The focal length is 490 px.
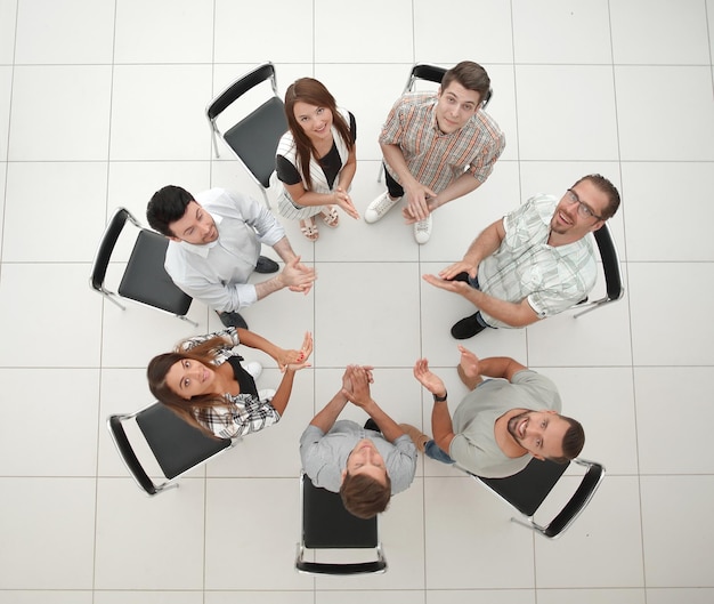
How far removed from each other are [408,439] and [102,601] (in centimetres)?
221

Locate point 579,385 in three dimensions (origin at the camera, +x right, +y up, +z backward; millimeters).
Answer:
(1460, -545, -3240)

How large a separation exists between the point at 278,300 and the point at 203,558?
1666 millimetres

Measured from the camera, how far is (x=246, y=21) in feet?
11.3

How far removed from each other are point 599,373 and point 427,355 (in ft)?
3.75

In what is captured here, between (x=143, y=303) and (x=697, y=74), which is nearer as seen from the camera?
(x=143, y=303)

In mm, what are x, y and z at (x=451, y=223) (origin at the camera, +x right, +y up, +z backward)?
(636, 532, -3346)

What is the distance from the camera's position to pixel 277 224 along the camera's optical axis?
8.75ft

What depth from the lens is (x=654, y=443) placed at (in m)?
3.22

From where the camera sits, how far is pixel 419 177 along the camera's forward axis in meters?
2.76

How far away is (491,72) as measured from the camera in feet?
11.4

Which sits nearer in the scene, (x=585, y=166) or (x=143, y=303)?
(x=143, y=303)

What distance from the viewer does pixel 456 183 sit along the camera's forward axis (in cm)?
266

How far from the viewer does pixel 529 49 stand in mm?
3492

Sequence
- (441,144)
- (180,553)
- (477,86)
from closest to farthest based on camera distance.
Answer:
(477,86)
(441,144)
(180,553)

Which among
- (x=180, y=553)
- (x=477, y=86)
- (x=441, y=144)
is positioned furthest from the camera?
(x=180, y=553)

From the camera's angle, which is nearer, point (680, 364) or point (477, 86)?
point (477, 86)

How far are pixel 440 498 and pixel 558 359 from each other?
1.18 meters

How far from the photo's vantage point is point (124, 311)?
3229 millimetres

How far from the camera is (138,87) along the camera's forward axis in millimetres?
3412

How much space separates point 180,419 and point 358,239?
1561mm

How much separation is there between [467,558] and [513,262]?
6.28 feet

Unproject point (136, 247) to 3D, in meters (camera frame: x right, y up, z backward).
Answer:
(-1.25, 0.31, -2.81)
